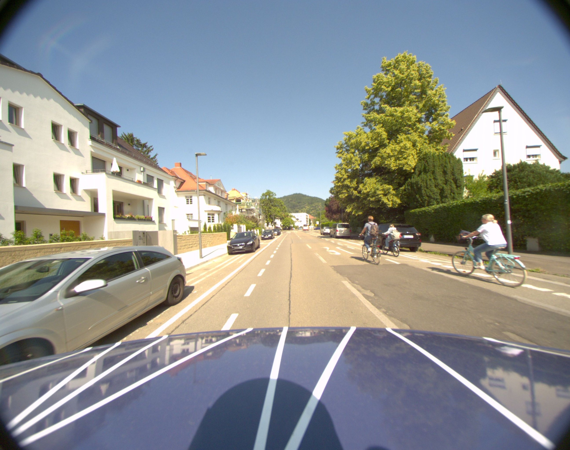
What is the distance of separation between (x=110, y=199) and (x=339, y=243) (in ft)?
57.0

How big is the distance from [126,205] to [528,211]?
84.4ft

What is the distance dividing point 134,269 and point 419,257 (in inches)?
430

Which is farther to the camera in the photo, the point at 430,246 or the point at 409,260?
the point at 430,246

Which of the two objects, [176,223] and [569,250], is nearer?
[569,250]

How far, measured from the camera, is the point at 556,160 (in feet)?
67.7

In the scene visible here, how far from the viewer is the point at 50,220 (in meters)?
11.2

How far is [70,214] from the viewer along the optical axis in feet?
35.7

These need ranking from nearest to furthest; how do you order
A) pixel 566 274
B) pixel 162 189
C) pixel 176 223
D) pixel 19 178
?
pixel 566 274 → pixel 19 178 → pixel 162 189 → pixel 176 223

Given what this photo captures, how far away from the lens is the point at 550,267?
6.62m

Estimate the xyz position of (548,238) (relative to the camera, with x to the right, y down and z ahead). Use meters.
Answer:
(10.63, 0.46, 8.12)

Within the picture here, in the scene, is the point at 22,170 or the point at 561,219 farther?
the point at 22,170

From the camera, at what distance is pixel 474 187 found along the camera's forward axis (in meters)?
16.7

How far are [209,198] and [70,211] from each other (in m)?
24.8

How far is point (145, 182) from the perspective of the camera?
61.5ft

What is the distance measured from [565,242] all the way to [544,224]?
87 centimetres

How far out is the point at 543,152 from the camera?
20725 mm

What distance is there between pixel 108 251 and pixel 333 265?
30.3ft

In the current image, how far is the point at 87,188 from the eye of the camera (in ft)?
42.5

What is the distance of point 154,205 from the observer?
1765 centimetres

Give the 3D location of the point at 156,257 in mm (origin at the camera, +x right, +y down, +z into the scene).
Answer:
(-2761, 654, 4268)

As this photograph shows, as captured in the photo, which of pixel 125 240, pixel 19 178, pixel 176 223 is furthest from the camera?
pixel 176 223

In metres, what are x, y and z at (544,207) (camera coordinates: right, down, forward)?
(10.39, -0.81, 8.05)
